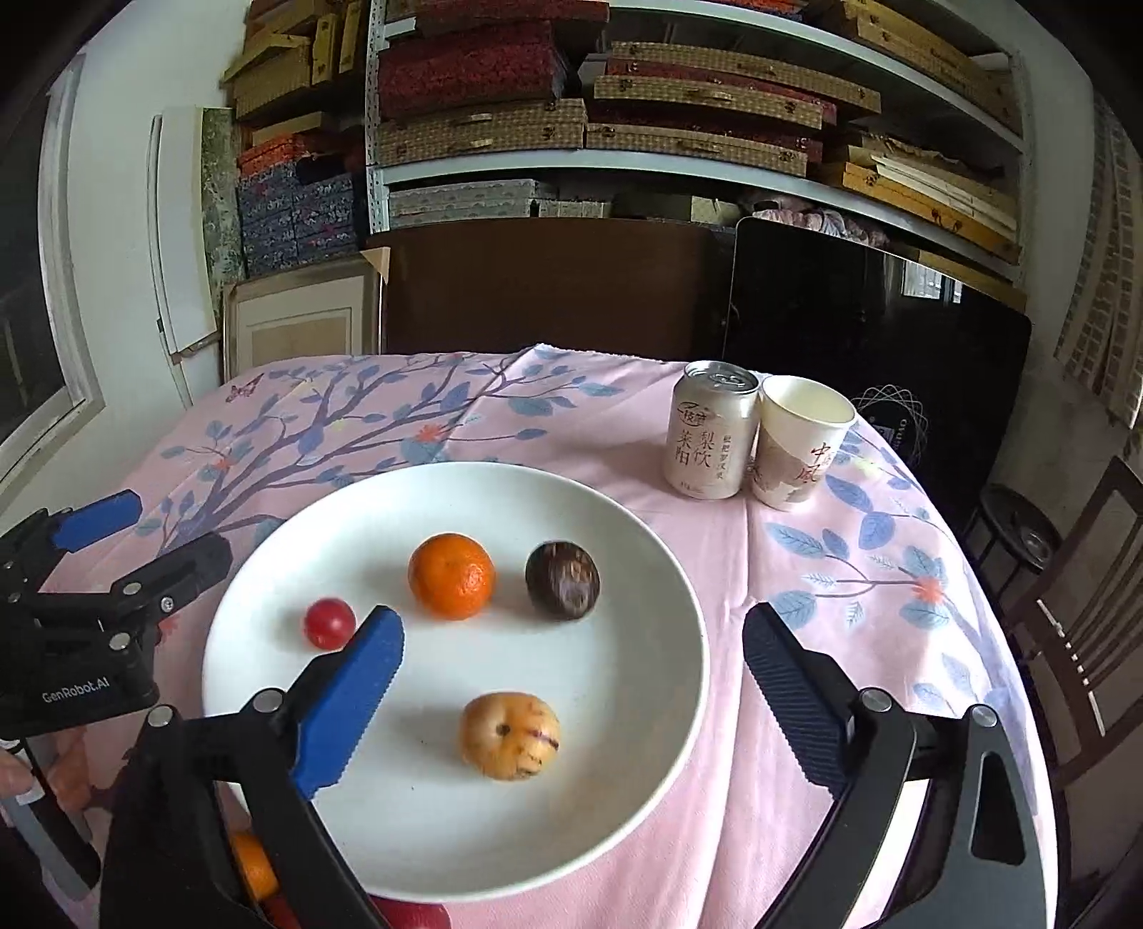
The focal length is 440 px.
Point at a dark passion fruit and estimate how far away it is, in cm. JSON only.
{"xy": [561, 579], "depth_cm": 21.5}
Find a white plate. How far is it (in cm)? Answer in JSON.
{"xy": [643, 714], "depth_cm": 17.3}
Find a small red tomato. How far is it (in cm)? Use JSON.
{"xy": [329, 624], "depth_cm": 18.6}
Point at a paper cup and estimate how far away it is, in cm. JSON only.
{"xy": [799, 444], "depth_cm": 26.3}
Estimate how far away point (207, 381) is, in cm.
105.7
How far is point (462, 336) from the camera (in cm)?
106.0
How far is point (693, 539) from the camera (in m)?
0.284
